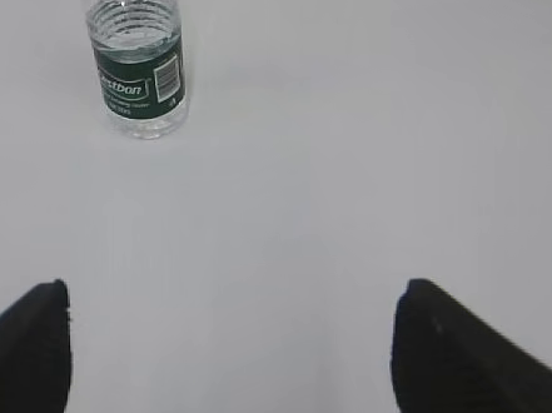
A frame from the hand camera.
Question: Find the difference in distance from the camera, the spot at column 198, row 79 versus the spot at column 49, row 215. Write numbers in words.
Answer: Eight centimetres.

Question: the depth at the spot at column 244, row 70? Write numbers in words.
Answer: Forty-eight centimetres.

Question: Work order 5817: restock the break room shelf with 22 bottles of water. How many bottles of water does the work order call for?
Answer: It calls for 22 bottles.

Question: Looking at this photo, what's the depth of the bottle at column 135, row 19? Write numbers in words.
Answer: Thirty-six centimetres.

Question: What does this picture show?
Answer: A clear bottle with a dark green label stands near the top left of a plain pale surface, with two dark gripper fingers reaching in from the bottom corners.

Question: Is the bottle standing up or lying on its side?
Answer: It is standing upright.

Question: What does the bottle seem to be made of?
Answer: It seems to be made of clear plastic.

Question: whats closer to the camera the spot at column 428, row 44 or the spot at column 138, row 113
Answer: The spot at column 138, row 113.

